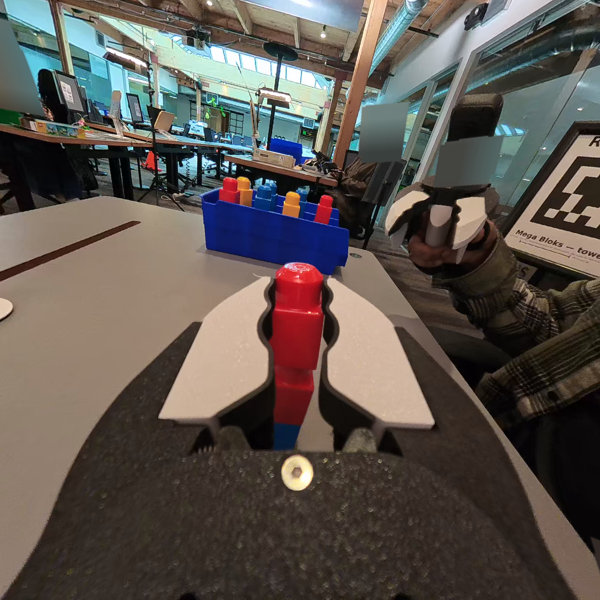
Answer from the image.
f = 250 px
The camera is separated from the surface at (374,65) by 442.6cm.
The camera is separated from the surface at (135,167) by 453.6cm.
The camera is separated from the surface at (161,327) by 28.9cm.
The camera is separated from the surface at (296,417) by 17.3cm.
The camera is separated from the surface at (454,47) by 336.2cm.
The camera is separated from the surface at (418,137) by 443.6cm.
